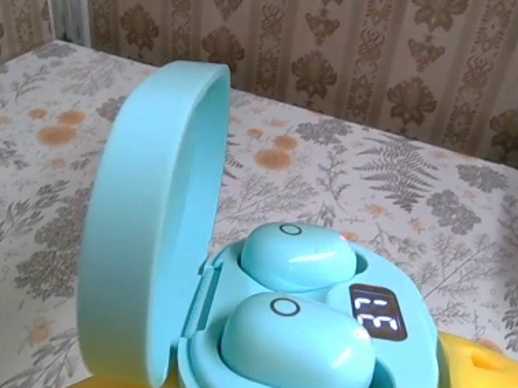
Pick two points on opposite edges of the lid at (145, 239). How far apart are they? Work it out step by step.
Physical span ≈ 3.9 cm
Endpoints: (118, 378), (181, 62)
Span in pixels = sqrt((181 - 118)^2 + (378 - 62)^2) = 322 px
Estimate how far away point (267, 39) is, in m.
0.75
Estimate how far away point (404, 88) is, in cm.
71.8
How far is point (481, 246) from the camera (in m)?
0.53
